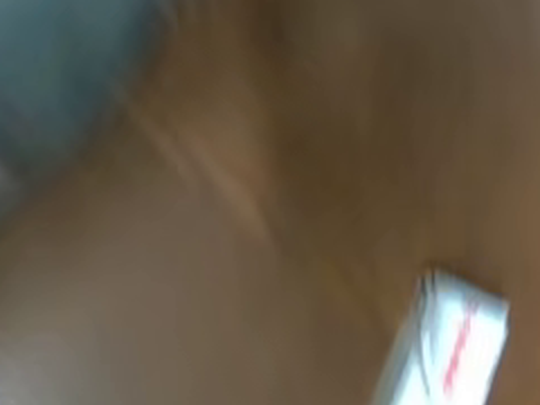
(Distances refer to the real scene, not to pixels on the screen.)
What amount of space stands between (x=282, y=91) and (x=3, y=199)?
0.560 feet

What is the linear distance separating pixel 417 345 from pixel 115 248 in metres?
0.178

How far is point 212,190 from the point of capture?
43.0 centimetres

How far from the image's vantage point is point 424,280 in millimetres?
447

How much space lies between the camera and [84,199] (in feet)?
1.358

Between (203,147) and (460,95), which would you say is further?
(460,95)

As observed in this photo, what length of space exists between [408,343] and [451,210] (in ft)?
0.297

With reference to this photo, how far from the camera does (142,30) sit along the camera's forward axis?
1.425 ft

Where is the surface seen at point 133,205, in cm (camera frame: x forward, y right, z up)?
(41.9, -7.5, -0.1)

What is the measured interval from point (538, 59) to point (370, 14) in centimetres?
12.7

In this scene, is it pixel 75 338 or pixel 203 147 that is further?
pixel 203 147

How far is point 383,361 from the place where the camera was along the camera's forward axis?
43.3cm

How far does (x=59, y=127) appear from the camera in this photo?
1.316ft

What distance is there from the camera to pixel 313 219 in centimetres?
43.9

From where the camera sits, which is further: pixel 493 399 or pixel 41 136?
pixel 493 399

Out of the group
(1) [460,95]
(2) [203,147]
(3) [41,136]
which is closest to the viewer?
(3) [41,136]

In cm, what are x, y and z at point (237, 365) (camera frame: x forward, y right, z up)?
(41.5, -1.7, -9.0)

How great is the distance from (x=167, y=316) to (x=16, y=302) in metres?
0.078

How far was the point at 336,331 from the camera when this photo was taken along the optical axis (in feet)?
1.410

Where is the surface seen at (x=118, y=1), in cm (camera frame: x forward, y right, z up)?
(41.0, -8.4, 11.3)

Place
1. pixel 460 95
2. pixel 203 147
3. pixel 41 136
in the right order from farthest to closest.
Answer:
pixel 460 95, pixel 203 147, pixel 41 136

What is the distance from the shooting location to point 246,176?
1.431 feet

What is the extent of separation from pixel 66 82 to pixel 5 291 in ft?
0.375
